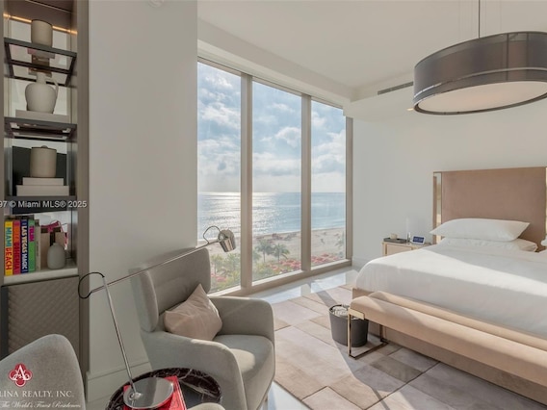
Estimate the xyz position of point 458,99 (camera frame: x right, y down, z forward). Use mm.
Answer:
(1297, -738, 2130)

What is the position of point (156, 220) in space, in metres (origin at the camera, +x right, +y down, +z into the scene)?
(-0.79, 0.11, 2.04)

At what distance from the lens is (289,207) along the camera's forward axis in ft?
14.3

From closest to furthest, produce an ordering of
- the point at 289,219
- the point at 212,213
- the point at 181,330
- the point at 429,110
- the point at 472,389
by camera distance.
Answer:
the point at 181,330 < the point at 472,389 < the point at 429,110 < the point at 212,213 < the point at 289,219

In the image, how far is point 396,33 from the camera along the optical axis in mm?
3190

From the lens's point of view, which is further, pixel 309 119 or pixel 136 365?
pixel 309 119

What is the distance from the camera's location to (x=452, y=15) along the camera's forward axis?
2882 millimetres

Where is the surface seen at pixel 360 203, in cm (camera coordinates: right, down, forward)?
(145, -2, 506)

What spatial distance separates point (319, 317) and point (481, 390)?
144 centimetres

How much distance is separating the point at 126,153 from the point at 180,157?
0.35 meters

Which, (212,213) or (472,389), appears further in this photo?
(212,213)

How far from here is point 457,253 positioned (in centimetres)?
286

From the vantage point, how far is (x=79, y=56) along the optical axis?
176cm

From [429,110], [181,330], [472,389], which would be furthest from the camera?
[429,110]

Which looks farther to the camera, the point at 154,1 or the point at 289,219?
the point at 289,219

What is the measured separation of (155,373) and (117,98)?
1.58 m

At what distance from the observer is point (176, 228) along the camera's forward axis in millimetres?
2130

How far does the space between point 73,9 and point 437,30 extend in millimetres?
3242

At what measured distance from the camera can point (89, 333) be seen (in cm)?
182

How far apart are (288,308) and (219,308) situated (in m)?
1.62

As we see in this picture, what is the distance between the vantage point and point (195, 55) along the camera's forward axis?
2.20 meters

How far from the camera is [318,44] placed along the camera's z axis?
11.2 feet

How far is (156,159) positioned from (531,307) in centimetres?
250
